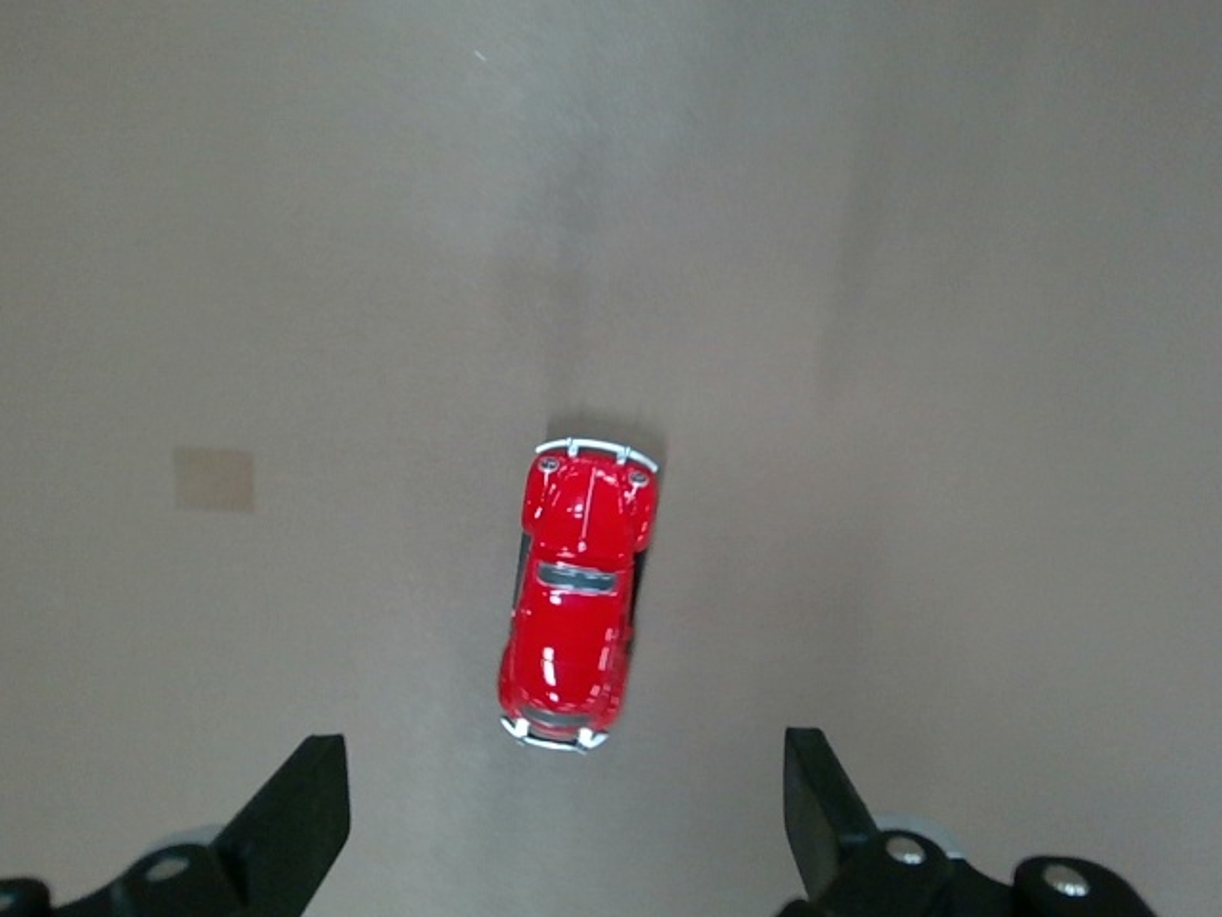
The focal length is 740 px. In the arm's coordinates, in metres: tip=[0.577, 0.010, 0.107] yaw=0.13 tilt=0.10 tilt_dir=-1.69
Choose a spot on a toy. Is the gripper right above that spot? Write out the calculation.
Toy: at (577, 593)
Spot straight below the gripper: (592, 607)
Error right in the picture ≈ -0.004 m
Error up in the picture ≈ 0.005 m
Picture right, in the arm's axes = (cos(yaw), sin(yaw)) = (cos(0.13), sin(0.13)) = (0.992, 0.130)
Picture up, in the arm's axes = (-sin(yaw), cos(yaw)) = (-0.130, 0.992)
Move = error right × picture right + error up × picture up = -0.004 × (0.992, 0.130) + 0.005 × (-0.130, 0.992) = (-0.005, 0.004) m
Goal = tip + move = (0.577, 0.010) + (-0.005, 0.004) = (0.572, 0.014) m
Length of the move = √((-0.005)² + 0.004²) = 0.006 m
Lined up (within 0.02 m)? 0.006 < 0.02, so yes
